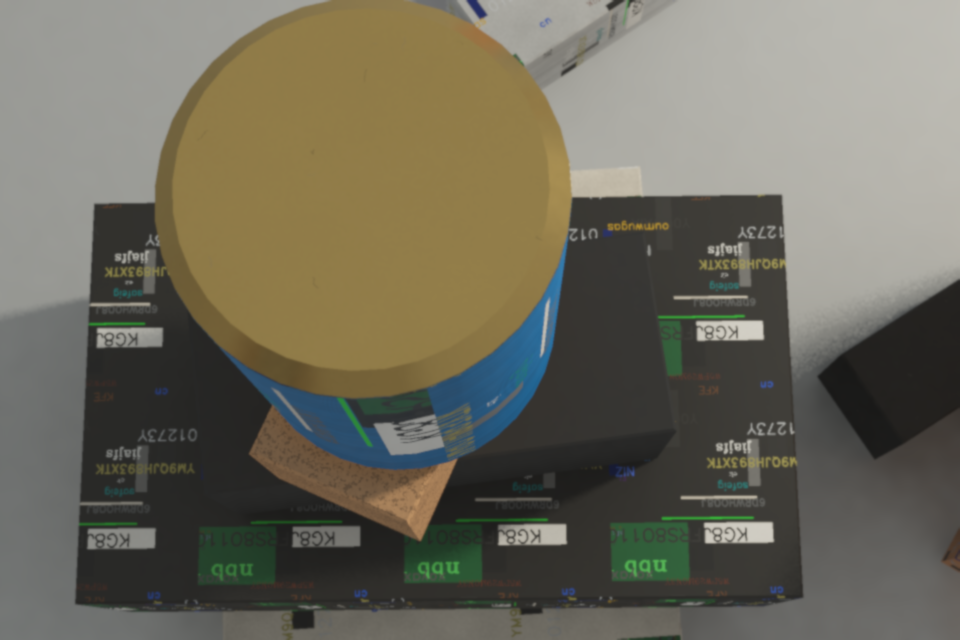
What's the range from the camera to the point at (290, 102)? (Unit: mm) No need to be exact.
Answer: About 273 mm from the camera.
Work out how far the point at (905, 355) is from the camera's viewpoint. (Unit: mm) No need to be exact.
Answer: I'd estimate 547 mm.
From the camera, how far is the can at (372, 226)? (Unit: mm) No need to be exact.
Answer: The can at (372, 226) sits about 268 mm away.
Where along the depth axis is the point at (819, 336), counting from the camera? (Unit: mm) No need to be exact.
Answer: 594 mm or so.
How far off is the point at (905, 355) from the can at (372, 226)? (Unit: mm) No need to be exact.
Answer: It comes to 328 mm.
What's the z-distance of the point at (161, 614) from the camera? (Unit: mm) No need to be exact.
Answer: I'd estimate 576 mm.
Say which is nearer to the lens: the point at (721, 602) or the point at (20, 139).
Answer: The point at (721, 602) is nearer.
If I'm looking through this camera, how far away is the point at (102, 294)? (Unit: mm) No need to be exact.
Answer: Somewhere near 495 mm.
